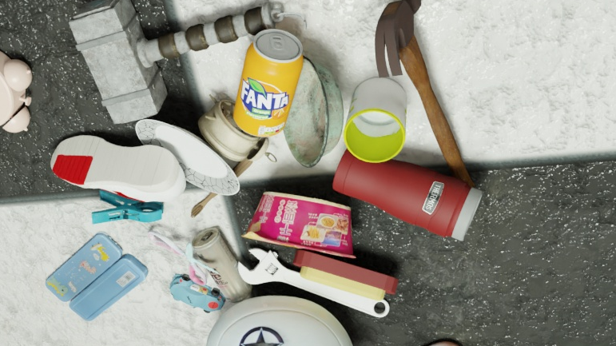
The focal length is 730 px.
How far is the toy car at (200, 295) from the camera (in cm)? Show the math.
Opposite edges: (170, 281), (223, 306)
Physical size across the line of sight ≈ 10.7 cm
Size in pixels = √((223 - 170)² + (306 - 281)²) = 59 px
Distance from the camera = focal length · physical size / size in pixels = 730 · 10.7 / 59 = 132.4 cm
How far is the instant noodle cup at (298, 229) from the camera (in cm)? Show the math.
Opposite edges: (242, 235), (354, 256)
Physical size across the line of sight ≈ 17.6 cm
Size in pixels = √((354 - 242)² + (256 - 235)²) = 114 px
Distance from the camera = focal length · physical size / size in pixels = 730 · 17.6 / 114 = 112.7 cm
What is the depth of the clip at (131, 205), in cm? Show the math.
Opposite edges: (92, 213), (163, 211)
Physical size across the line of sight ≈ 12.3 cm
Size in pixels = √((163 - 92)² + (213 - 211)²) = 71 px
Distance from the camera = focal length · physical size / size in pixels = 730 · 12.3 / 71 = 126.5 cm
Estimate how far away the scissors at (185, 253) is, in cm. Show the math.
Opposite edges: (154, 227), (216, 287)
Physical size across the line of sight ≈ 15.0 cm
Size in pixels = √((216 - 154)² + (287 - 227)²) = 86 px
Distance from the camera = focal length · physical size / size in pixels = 730 · 15.0 / 86 = 127.3 cm
